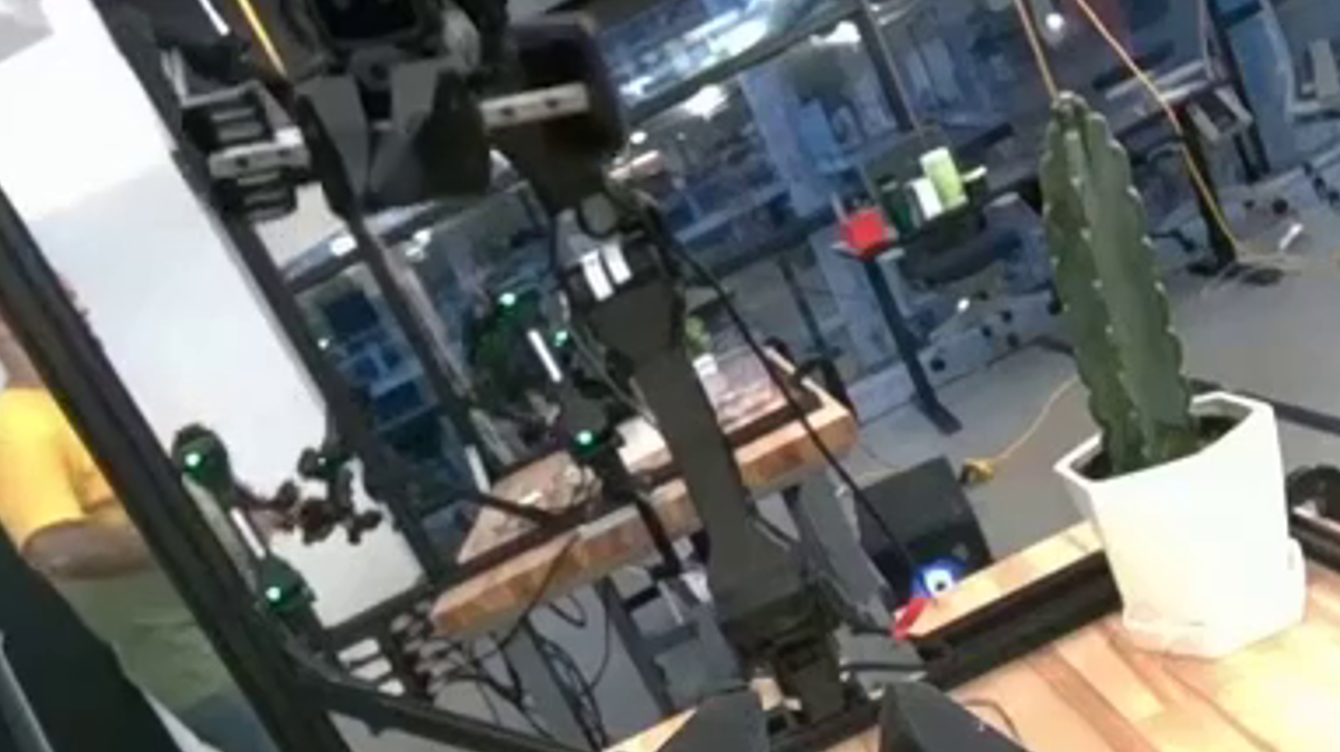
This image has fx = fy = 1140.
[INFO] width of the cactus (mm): 57
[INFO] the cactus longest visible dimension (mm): 237
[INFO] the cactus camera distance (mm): 693
